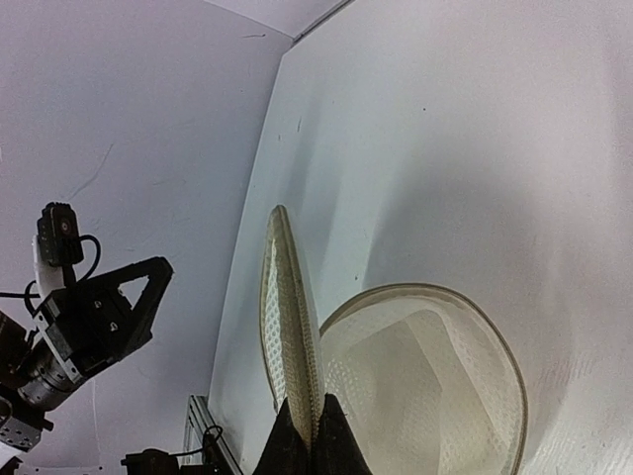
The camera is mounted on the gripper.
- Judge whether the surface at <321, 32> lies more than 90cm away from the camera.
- No.
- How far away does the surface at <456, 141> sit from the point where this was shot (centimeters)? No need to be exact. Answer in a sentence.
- Measured from the camera, the surface at <456, 141> is 23cm away.
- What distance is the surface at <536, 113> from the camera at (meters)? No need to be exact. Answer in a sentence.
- From where the picture was taken, the surface at <536, 113> is about 0.17m away.
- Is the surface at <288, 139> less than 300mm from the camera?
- No.
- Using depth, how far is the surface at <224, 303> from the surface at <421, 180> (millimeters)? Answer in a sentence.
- The vector from the surface at <224, 303> to the surface at <421, 180> has a length of 458mm.
